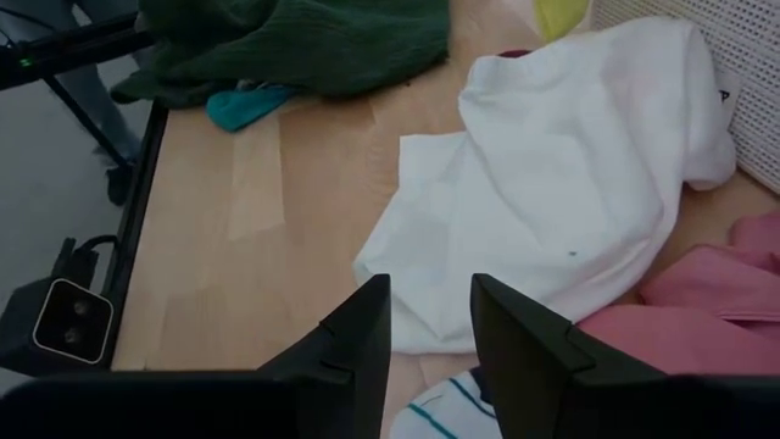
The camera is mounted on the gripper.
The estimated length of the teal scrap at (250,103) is 75 mm.
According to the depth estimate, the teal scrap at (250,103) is 376 mm from the camera.
